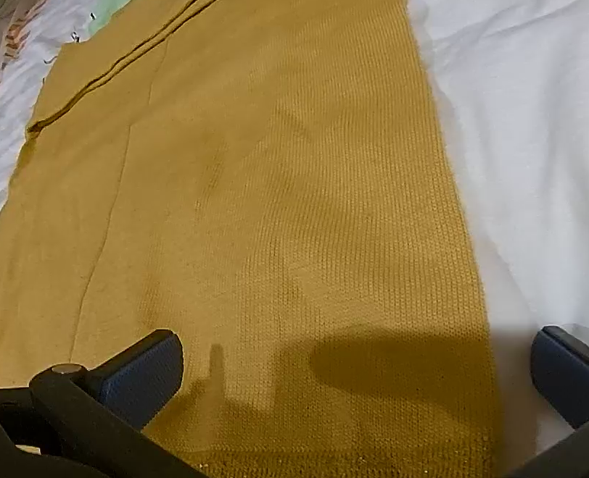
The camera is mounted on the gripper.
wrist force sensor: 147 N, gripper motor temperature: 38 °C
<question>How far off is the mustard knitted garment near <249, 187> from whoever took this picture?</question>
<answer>About 21.5 centimeters</answer>
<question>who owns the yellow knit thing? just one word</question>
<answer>unknown</answer>
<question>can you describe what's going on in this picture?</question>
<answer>a mustard-yellow piece of knitted fabric, probably a garment, is laid out on a white sheet. dark gripper fingers poke in at the bottom left and bottom right, and they cast a shadow over the fabric. a bit of something pale green and a patterned patch show at the top left.</answer>
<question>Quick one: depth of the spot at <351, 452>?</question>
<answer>About 13.9 centimeters</answer>
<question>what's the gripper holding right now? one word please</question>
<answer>nothing</answer>
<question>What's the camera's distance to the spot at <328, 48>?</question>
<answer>About 23.2 centimeters</answer>
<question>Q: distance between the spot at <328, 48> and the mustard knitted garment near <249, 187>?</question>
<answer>About 7.4 centimeters</answer>
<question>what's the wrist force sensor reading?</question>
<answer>it's reading 147 N</answer>
